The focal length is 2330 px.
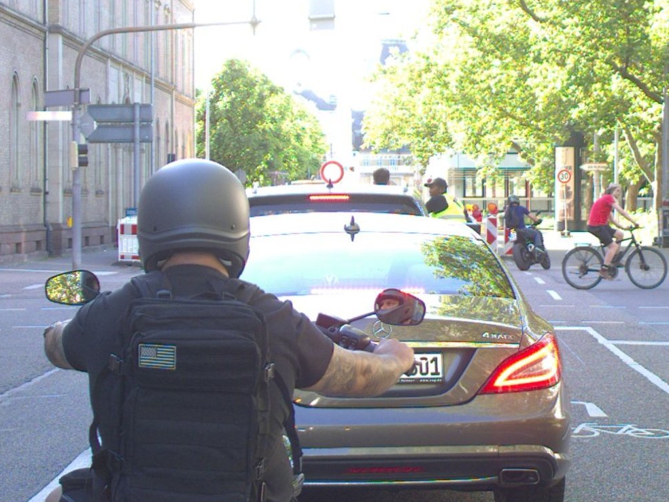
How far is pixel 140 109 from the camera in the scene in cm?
6489

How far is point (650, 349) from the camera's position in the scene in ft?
78.0

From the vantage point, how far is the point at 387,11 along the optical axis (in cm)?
5172

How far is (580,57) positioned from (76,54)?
20.3m

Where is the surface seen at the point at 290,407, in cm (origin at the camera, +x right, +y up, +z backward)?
(-10, -34, -511)

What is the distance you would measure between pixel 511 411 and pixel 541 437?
162 mm

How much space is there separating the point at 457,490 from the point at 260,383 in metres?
4.72

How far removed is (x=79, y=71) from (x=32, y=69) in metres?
5.39

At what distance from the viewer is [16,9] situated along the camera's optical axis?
175ft

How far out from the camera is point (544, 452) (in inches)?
385

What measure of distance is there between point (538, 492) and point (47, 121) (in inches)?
1899

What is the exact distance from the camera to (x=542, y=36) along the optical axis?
75616mm

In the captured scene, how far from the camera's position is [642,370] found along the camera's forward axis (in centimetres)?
2058

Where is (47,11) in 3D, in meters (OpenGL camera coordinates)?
(-7.10, 5.90, -57.88)

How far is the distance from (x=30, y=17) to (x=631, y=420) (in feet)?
134

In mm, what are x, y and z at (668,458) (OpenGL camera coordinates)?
(1967, -1216, -13684)

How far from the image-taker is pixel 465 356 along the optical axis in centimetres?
980

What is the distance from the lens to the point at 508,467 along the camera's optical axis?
31.7 ft
